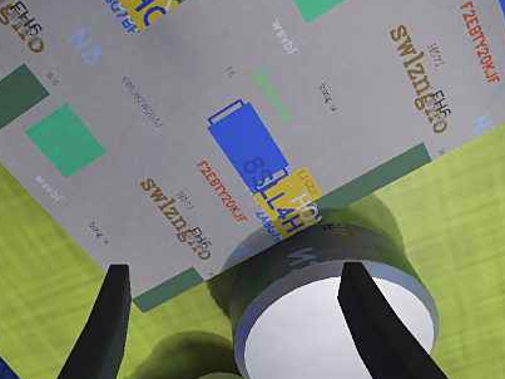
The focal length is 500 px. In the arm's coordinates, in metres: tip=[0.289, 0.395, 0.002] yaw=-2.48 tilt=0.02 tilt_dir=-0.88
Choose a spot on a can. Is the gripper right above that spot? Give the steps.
Can: pixel (308, 321)
Where the gripper would land: (216, 134)
Offset right in the image ~ 0.037 m
Offset up in the image ~ -0.069 m
Image right, in the arm's axes = (cos(yaw), sin(yaw)) = (cos(-2.48), sin(-2.48)) = (-0.789, -0.614)
Image up, in the arm's axes = (-sin(yaw), cos(yaw)) = (0.614, -0.789)
Move = offset right * image right + offset up * image up = 0.037 * (-0.789, -0.614) + (-0.069) * (0.614, -0.789) = (-0.072, 0.032) m
Goal = tip + move = (0.289, 0.395) + (-0.072, 0.032) = (0.217, 0.427) m
Length of the move = sqrt((-0.072)**2 + 0.032**2) = 0.079 m
Lined up (within 0.02 m)? 0.079 >= 0.02, so no
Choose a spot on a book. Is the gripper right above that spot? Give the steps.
Book: pixel (208, 85)
Where the gripper would land: (216, 134)
Offset right in the image ~ -0.003 m
Offset up in the image ~ 0.019 m
Image right, in the arm's axes = (cos(yaw), sin(yaw)) = (cos(-2.48), sin(-2.48)) = (-0.789, -0.614)
Image up, in the arm's axes = (-sin(yaw), cos(yaw)) = (0.614, -0.789)
Move = offset right * image right + offset up * image up = -0.003 * (-0.789, -0.614) + 0.019 * (0.614, -0.789) = (0.014, -0.013) m
Goal = tip + move = (0.289, 0.395) + (0.014, -0.013) = (0.303, 0.382) m
Length of the move = sqrt(0.014**2 + (-0.013)**2) = 0.019 m
Lined up (within 0.02 m)? 0.019 < 0.02, so yes
